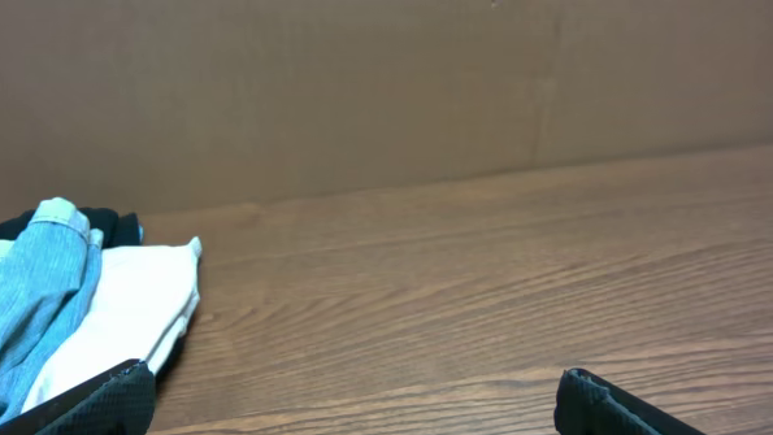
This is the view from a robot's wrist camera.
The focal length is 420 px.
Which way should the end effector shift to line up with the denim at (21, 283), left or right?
left
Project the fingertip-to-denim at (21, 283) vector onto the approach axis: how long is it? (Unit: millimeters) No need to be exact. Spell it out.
two hundred forty-two millimetres
